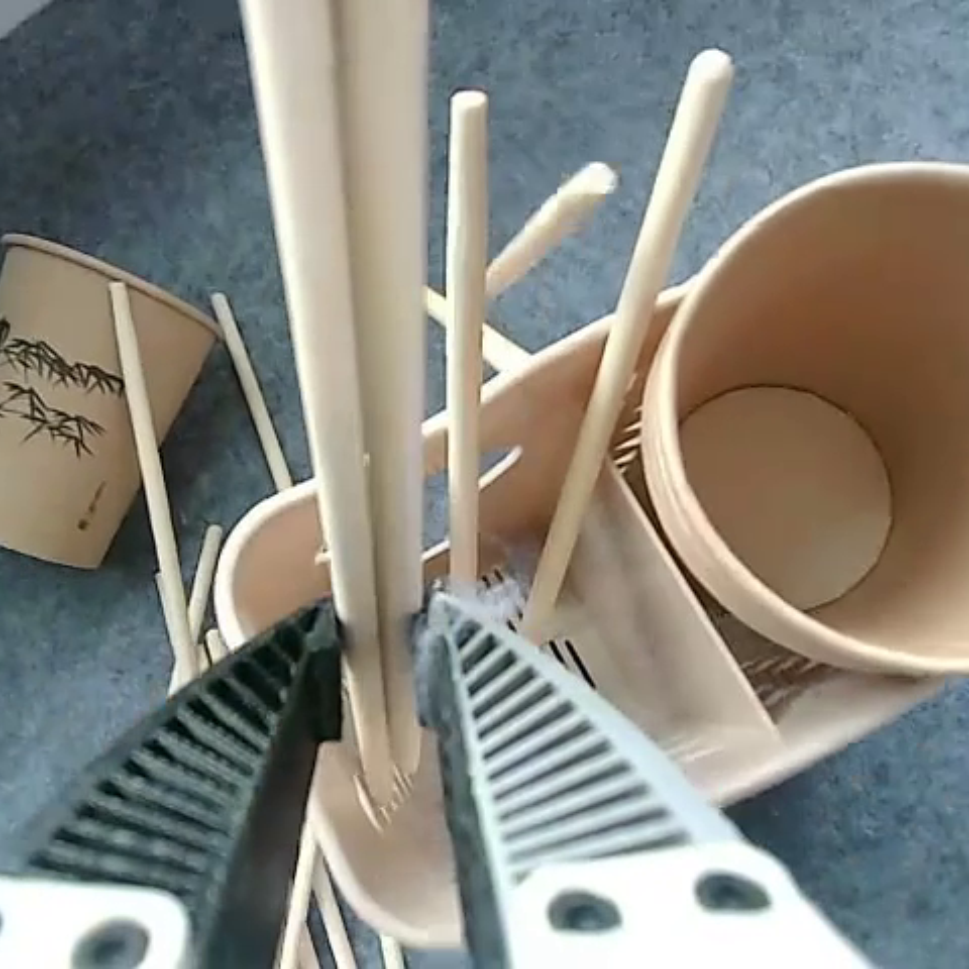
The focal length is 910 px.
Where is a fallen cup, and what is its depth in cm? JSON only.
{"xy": [53, 404], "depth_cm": 27.4}
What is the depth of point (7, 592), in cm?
31.9
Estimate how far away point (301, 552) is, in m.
0.179
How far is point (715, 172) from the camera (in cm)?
33.2
